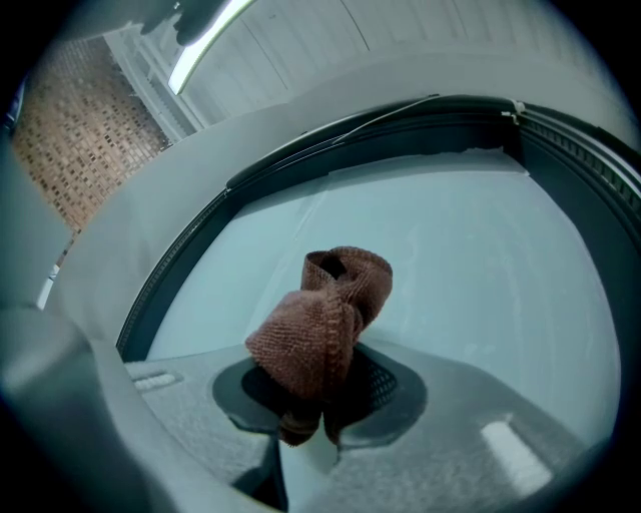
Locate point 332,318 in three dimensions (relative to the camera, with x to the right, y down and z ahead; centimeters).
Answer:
(0.4, 2.5, 5.9)

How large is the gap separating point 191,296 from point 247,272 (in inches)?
7.94

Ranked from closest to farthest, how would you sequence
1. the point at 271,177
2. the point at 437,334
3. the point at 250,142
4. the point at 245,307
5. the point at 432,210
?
the point at 437,334, the point at 432,210, the point at 245,307, the point at 271,177, the point at 250,142

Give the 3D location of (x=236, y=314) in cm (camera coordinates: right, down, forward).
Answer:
(-11.8, 8.1, 18.7)

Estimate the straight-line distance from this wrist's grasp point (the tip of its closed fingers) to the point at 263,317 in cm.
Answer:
8.8

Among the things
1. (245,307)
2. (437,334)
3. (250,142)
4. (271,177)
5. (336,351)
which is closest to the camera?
(336,351)

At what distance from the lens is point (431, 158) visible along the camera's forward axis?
0.750 feet

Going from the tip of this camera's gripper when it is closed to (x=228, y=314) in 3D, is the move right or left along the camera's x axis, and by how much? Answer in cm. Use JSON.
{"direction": "left", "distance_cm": 13.0}

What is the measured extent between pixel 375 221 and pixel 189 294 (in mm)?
437

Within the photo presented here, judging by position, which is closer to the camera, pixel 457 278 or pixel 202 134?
pixel 457 278

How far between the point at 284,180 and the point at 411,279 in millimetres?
419

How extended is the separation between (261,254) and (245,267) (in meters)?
0.037

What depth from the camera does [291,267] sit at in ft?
0.656

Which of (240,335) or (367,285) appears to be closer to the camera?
(367,285)

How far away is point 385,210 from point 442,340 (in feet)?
0.539

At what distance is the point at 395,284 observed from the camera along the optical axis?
0.127 meters

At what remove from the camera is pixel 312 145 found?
30.3cm

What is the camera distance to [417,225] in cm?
15.5

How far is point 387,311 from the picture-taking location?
0.380 feet

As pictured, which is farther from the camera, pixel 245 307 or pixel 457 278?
pixel 245 307

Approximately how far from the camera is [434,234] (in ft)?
0.453

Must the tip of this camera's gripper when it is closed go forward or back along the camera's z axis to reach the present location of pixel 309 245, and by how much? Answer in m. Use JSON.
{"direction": "forward", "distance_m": 0.105}

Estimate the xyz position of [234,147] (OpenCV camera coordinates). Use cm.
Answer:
(-42.7, -53.3, 58.9)

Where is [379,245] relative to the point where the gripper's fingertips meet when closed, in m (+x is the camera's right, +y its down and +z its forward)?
(0.071, -0.064, 0.055)

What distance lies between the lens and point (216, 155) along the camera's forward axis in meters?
0.519

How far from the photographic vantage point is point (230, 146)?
571 mm

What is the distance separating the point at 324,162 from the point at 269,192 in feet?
0.704
